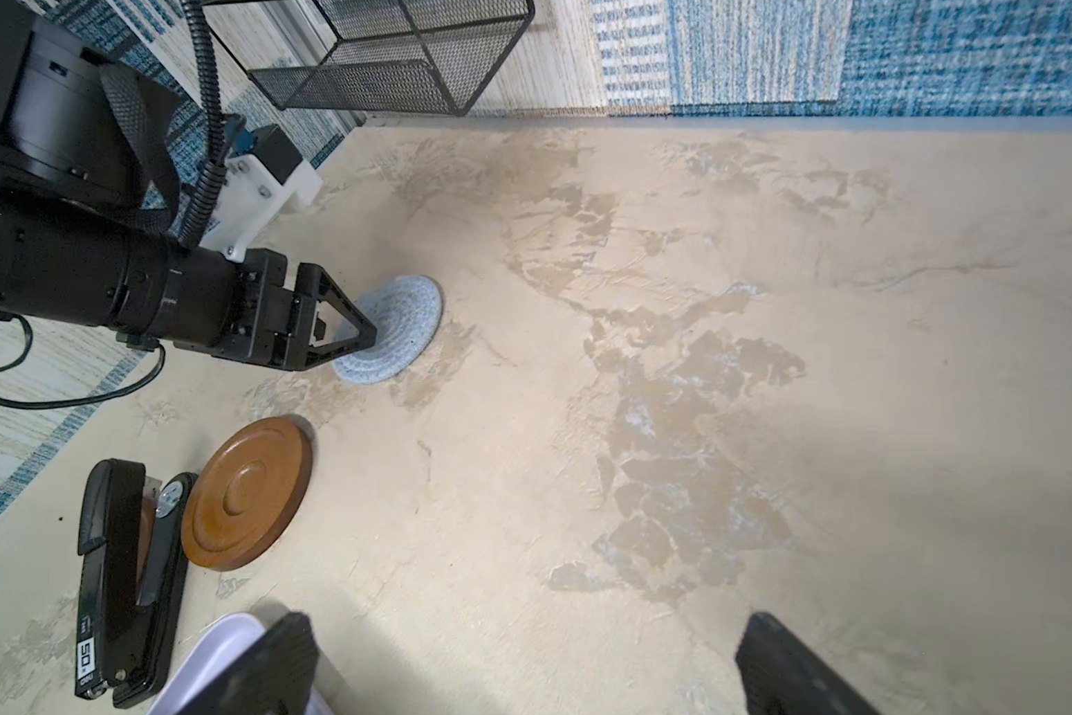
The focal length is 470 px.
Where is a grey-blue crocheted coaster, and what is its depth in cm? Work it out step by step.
Position in the image: (403, 308)
Edge pixels: (369, 383), (411, 276)
Apparent size = sqrt((411 - 369)^2 + (383 - 276)^2) = 115 px
Real size ≈ 9.8 cm
Depth = focal length * real size / apparent size = 470 * 9.8 / 115 = 40.1 cm
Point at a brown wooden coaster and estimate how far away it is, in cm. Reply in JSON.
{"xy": [251, 486], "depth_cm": 35.4}
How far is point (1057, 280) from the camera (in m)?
0.22
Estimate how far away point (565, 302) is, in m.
0.34
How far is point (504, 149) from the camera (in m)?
0.48
